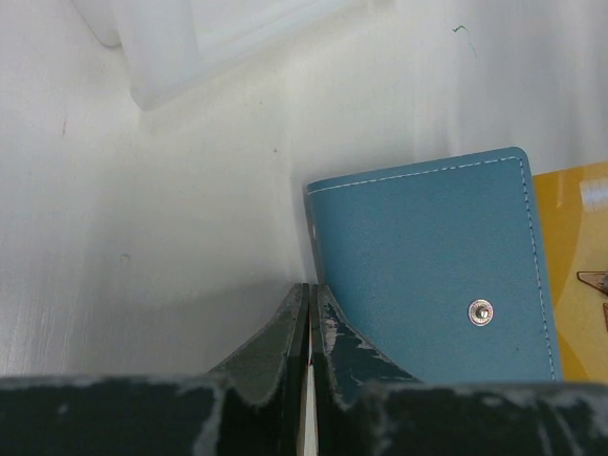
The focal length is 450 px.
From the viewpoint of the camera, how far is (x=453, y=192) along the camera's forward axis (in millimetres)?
146

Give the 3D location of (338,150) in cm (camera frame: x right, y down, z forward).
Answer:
(1.3, -2.9, 16.8)

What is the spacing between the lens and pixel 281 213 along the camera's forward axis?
0.503ft

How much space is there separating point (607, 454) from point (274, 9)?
123mm

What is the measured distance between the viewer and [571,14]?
0.265m

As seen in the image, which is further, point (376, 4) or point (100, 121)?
point (376, 4)

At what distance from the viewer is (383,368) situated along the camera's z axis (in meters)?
0.080

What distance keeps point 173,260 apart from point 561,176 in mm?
127

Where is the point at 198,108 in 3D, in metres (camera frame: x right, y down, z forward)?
(-0.033, -0.037, 0.143)

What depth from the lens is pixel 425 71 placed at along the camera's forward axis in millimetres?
196

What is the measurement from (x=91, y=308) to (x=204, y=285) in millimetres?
31

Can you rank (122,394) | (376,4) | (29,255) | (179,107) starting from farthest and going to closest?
(376,4) → (179,107) → (29,255) → (122,394)

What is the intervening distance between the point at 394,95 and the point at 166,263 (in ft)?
0.372

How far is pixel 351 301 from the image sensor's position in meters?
0.143

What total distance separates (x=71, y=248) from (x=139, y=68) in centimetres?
5.2

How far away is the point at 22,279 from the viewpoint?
114 millimetres

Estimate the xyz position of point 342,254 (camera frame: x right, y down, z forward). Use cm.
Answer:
(1.2, 0.8, 14.4)

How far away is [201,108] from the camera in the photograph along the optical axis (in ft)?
0.471

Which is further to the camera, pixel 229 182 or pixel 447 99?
pixel 447 99

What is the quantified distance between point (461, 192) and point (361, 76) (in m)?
0.064

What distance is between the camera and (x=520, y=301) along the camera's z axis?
0.144 m

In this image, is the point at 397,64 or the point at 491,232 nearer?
the point at 491,232

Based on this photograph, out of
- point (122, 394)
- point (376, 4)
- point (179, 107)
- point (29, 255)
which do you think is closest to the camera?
point (122, 394)
